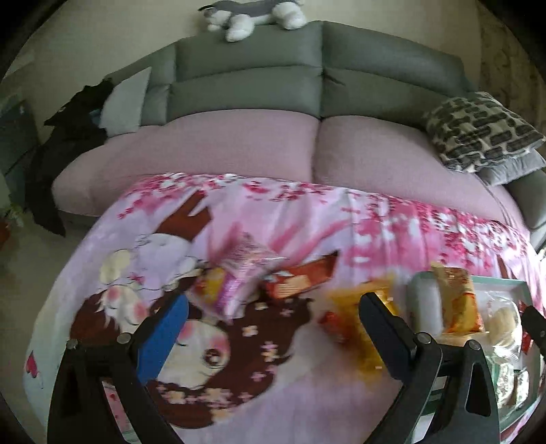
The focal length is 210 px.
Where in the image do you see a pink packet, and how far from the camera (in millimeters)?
[242, 270], 207 millimeters

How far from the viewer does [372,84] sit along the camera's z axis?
63.4 centimetres

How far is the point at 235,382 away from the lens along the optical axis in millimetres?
161

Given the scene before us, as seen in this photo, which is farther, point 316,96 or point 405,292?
point 316,96

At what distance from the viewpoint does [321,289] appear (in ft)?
0.737

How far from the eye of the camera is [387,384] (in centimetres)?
14.3

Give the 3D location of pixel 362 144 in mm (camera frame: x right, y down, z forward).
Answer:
(240, -239, 482)

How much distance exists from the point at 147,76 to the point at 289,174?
1105mm

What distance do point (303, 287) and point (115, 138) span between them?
45.48 inches

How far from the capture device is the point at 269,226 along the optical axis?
289 millimetres

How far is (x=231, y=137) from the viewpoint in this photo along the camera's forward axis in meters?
0.554

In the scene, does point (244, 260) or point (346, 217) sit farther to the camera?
point (346, 217)

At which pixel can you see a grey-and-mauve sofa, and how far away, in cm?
(307,137), 60.1 cm

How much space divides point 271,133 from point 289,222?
1.271 ft

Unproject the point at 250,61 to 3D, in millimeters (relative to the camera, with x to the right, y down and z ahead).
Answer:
(-96, -787, 707)

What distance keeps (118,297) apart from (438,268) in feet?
1.287

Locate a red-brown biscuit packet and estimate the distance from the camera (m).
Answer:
(300, 278), 0.194 m

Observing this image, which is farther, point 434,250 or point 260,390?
point 434,250

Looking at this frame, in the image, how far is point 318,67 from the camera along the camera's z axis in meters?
0.692

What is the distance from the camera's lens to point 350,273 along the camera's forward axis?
0.234 m

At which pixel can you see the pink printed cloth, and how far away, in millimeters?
[273,212], 308 millimeters

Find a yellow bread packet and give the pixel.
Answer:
(355, 319)
